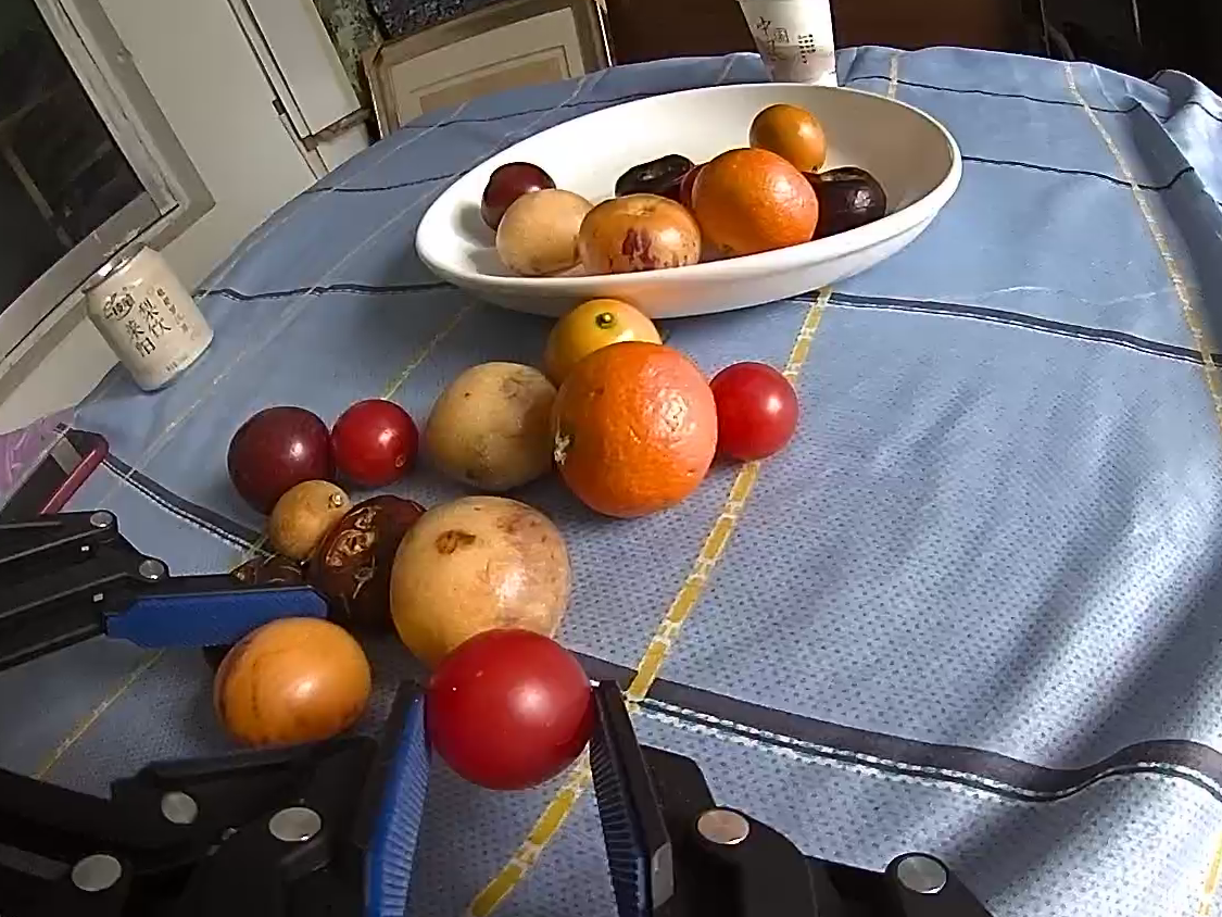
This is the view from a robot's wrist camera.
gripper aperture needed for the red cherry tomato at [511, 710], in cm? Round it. 3 centimetres
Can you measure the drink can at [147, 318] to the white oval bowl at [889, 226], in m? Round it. 0.40 metres
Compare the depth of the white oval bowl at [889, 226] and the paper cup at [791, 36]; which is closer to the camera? The white oval bowl
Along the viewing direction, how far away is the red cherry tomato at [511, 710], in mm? 108 millimetres
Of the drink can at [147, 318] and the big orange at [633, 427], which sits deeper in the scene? The drink can
